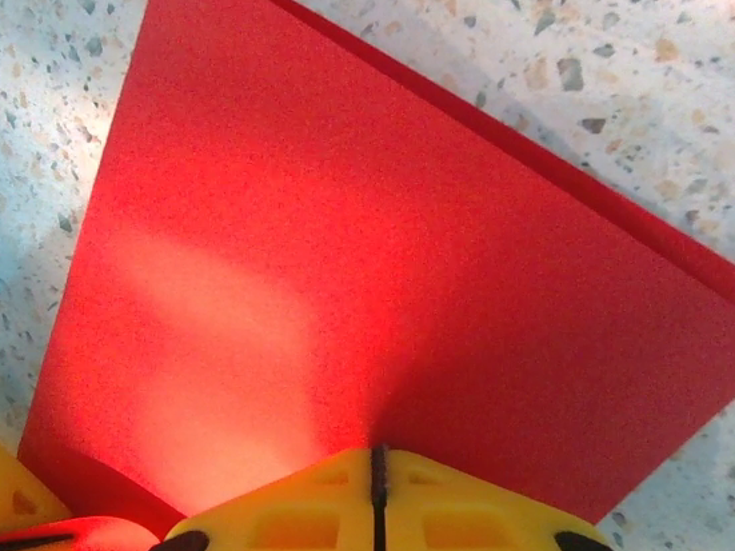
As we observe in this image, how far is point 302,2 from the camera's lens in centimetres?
8.3

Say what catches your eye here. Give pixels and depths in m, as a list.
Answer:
- sheet (383, 251): 0.083 m

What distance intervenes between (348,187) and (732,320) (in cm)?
5.8

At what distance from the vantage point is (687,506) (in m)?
0.079

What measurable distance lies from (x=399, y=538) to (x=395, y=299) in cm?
3.6

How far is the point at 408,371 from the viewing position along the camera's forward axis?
86 mm

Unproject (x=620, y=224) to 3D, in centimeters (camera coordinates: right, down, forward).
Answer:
(3.6, -0.7, 7.3)

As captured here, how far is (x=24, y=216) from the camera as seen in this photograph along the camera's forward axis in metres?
0.110

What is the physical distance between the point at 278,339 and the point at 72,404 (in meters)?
0.055

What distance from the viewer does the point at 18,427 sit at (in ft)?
0.405

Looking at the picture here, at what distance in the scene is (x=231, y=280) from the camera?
0.093 metres

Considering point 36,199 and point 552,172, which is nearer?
point 552,172

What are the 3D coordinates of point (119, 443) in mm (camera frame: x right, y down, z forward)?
(-53, 36, 112)

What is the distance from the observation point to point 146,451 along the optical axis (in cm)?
11.0

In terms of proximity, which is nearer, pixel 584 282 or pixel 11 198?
pixel 584 282

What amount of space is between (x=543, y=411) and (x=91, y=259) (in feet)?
0.289

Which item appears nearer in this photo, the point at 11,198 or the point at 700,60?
the point at 700,60

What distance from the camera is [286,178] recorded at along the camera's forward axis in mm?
86
